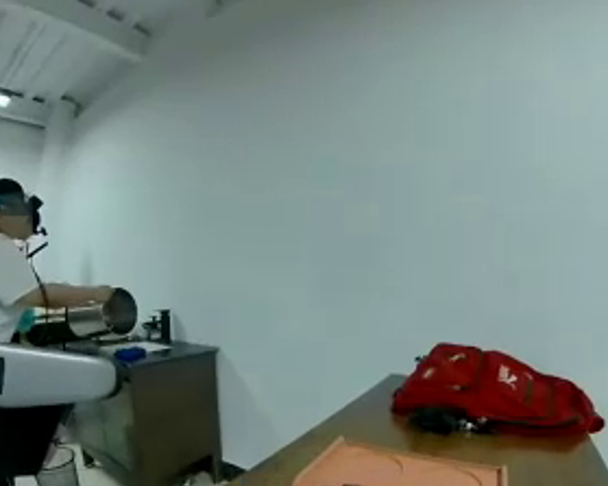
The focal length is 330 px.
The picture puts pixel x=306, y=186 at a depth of 1.36 m.
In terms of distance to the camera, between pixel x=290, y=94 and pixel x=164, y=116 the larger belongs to pixel x=164, y=116.
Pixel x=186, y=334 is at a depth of 1.67 m.
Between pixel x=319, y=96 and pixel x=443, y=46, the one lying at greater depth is pixel x=319, y=96.
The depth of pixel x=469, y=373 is 0.69 m.
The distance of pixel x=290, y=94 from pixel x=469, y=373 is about 1.32 m.
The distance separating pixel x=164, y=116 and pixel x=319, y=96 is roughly 1.09 m.
